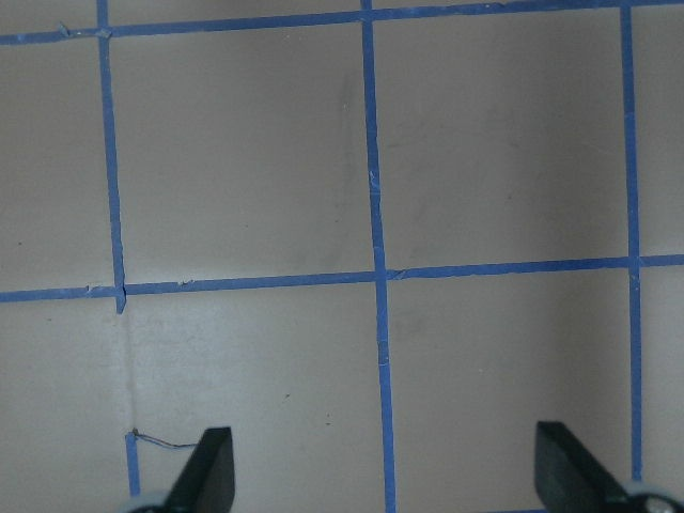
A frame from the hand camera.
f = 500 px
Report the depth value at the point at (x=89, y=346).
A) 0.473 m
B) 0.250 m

A)

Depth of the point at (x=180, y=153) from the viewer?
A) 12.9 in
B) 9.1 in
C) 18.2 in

C)

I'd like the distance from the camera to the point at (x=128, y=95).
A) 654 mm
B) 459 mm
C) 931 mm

B)

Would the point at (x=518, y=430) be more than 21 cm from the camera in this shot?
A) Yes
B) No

A)

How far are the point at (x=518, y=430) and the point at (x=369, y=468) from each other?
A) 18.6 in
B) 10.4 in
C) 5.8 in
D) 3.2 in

C)

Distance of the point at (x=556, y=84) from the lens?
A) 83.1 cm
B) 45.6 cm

B)

